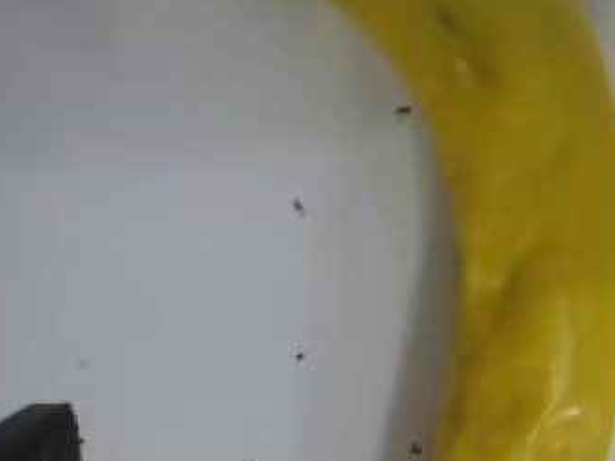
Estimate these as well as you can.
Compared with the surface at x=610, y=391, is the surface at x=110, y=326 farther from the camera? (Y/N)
Y
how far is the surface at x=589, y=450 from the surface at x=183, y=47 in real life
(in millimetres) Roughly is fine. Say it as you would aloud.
One hundred thirteen millimetres
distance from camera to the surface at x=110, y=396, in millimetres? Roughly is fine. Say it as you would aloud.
Two hundred eleven millimetres
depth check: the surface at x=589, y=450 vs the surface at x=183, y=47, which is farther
The surface at x=183, y=47
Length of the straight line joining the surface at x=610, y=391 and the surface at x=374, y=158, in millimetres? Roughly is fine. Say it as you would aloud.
Sixty-eight millimetres
